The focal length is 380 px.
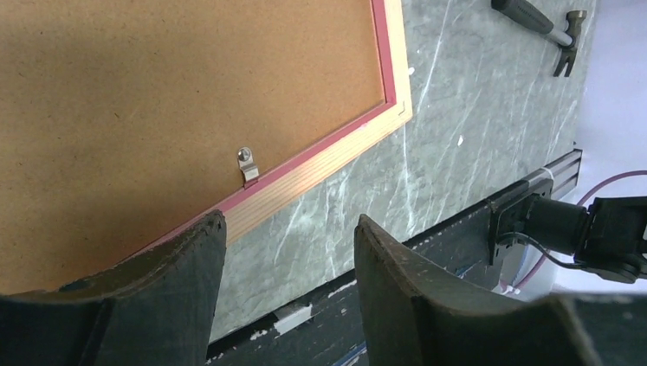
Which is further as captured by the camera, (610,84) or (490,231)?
(610,84)

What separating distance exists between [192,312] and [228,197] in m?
0.07

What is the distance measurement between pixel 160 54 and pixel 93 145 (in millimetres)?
40

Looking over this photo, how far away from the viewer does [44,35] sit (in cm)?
10.8

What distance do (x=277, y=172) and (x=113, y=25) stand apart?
9.1cm

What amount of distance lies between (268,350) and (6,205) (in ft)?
0.52

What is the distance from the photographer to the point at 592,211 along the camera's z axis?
0.44 meters

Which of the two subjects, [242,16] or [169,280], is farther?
[242,16]

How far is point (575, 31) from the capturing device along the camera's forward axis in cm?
47.6

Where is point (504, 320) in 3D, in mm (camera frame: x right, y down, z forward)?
(21, 16, 45)

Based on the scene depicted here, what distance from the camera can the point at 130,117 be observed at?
0.426 feet

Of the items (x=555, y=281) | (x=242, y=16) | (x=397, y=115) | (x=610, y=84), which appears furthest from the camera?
(x=555, y=281)

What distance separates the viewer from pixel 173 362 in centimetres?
8.8

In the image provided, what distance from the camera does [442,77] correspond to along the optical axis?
0.30m

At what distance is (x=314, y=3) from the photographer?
179 mm

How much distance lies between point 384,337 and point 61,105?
0.391 feet

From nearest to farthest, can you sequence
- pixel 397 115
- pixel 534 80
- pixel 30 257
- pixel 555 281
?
pixel 30 257, pixel 397 115, pixel 534 80, pixel 555 281

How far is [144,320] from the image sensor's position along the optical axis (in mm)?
71

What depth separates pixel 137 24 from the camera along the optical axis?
12.5 cm

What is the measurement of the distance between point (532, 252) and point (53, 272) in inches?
24.28

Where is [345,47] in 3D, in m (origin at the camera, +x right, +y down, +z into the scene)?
(0.011, -0.073, 0.199)

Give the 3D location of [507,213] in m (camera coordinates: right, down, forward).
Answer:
(0.214, 0.035, 0.445)

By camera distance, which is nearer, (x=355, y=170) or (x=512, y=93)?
(x=355, y=170)
